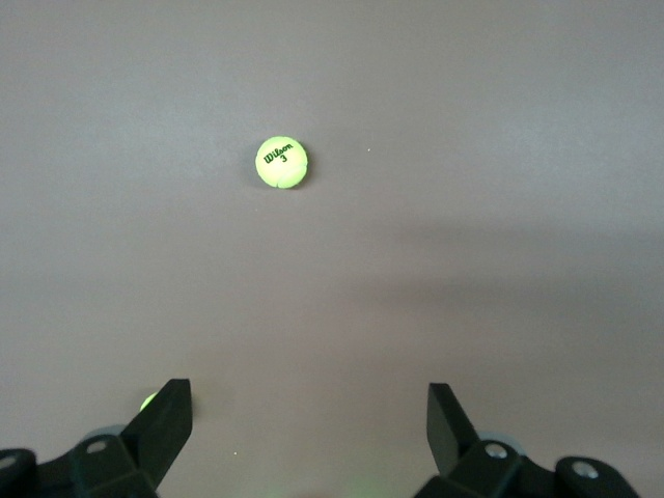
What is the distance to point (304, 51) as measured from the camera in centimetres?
55.2

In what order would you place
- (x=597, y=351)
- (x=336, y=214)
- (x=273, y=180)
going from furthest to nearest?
(x=597, y=351) > (x=336, y=214) > (x=273, y=180)

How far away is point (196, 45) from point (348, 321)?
450 mm

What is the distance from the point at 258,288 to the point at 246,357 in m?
0.114

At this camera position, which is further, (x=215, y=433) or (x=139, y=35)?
(x=215, y=433)

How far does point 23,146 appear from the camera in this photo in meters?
0.573

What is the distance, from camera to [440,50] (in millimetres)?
553

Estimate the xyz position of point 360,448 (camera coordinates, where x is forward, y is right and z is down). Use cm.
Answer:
(66.2, 4.2, 32.3)

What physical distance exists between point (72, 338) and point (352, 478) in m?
0.507

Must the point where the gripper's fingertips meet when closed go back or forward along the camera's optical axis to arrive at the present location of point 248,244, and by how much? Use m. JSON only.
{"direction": "forward", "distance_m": 0.436}

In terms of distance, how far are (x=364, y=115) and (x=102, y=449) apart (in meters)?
0.535

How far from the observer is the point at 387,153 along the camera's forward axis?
57.8 cm

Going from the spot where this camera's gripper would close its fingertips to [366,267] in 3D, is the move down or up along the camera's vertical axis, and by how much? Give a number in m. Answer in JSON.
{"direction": "up", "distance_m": 0.042}

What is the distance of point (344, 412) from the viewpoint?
65.0cm

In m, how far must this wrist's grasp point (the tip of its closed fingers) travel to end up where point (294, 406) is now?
0.520

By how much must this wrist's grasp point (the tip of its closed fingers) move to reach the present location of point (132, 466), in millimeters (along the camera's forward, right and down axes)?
(-67, -39, -10)

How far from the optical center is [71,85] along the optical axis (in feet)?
1.831

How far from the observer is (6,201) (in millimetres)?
586

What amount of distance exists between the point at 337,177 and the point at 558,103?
1.087ft

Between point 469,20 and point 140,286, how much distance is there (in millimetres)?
611

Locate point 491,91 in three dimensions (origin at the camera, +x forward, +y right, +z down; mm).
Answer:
(564, 220, -228)

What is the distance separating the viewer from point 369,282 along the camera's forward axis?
612 millimetres

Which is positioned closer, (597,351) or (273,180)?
(273,180)

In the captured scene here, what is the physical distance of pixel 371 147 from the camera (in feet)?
1.891

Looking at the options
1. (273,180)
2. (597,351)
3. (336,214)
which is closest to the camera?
(273,180)

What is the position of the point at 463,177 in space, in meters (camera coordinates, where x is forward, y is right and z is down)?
(0.585, 0.186, -0.110)

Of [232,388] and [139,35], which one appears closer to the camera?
[139,35]
